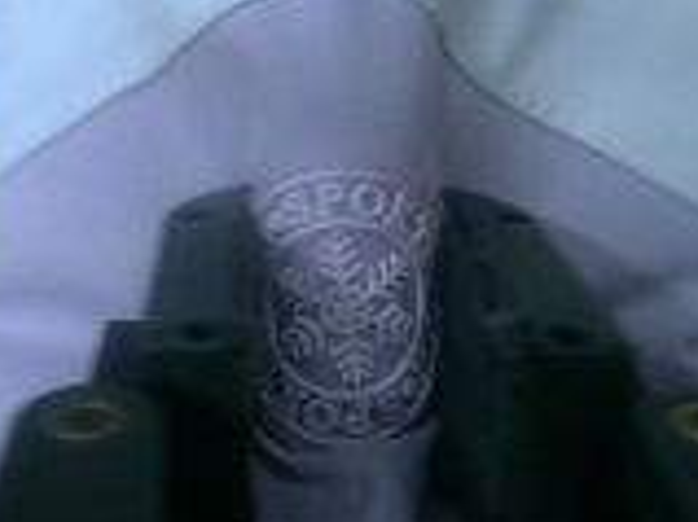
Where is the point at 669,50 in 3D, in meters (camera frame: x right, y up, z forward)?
(0.036, 0.024, 0.112)

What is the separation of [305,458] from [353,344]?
0.011 meters

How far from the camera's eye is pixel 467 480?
8.6 cm

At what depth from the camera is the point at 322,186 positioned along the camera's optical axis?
91 millimetres

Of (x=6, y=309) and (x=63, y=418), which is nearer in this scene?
(x=63, y=418)

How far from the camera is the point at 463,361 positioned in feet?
0.284

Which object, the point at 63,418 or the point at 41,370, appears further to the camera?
the point at 41,370

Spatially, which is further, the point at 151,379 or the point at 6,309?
the point at 6,309

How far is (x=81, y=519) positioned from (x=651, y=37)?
0.085m

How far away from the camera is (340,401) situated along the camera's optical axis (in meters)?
0.090

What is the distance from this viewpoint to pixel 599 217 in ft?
0.348

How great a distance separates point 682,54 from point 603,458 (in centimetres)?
5.5

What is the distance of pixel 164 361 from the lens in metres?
0.072

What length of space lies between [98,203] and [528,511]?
0.052m

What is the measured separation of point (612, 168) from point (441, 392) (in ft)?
0.110

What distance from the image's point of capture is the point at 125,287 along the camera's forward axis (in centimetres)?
9.6

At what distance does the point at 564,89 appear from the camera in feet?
0.358

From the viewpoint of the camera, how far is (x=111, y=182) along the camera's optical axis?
0.319 ft

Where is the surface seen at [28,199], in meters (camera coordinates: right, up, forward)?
(-0.035, 0.007, 0.101)

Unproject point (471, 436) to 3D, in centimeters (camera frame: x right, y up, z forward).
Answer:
(1.0, -1.5, 8.5)
